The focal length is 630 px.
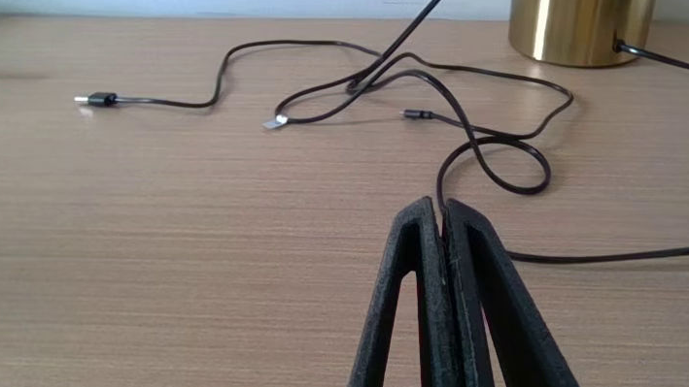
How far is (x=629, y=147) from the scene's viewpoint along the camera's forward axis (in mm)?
423

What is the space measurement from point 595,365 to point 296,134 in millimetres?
251

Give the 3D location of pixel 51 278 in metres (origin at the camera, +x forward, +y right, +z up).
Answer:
(0.336, -0.153, -0.045)

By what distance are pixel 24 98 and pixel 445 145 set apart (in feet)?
1.058

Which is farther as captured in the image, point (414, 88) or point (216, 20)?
point (216, 20)

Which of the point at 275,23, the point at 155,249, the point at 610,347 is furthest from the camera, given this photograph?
the point at 275,23

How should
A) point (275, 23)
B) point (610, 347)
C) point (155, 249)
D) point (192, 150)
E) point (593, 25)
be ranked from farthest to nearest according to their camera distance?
point (275, 23)
point (593, 25)
point (192, 150)
point (155, 249)
point (610, 347)

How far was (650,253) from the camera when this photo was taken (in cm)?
33.1

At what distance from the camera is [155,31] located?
60.8cm

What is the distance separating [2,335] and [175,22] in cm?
39.2

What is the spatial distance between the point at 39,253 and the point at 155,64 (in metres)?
0.236

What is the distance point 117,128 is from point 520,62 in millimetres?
329

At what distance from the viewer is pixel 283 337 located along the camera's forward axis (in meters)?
0.296

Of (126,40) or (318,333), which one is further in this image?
(126,40)

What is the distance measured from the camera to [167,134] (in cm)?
44.7

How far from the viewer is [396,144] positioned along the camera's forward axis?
16.94 inches

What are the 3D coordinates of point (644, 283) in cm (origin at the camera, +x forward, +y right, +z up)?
(32.0, 15.8, -4.8)

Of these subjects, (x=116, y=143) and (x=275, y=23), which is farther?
(x=275, y=23)

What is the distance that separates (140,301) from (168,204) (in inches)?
3.15

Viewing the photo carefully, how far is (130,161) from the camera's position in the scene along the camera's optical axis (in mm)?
421

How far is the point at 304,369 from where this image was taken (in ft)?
0.917

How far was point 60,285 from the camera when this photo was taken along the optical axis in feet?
1.086

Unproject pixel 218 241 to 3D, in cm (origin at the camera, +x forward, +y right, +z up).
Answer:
(35.5, -7.0, -2.7)
